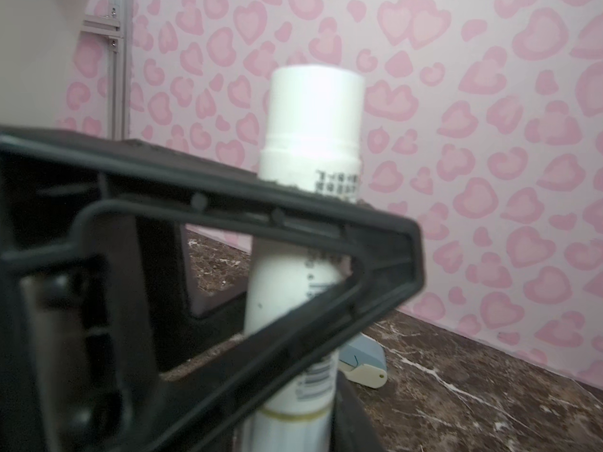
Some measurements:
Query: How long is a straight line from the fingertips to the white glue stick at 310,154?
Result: I'd put it at 6.1 centimeters.
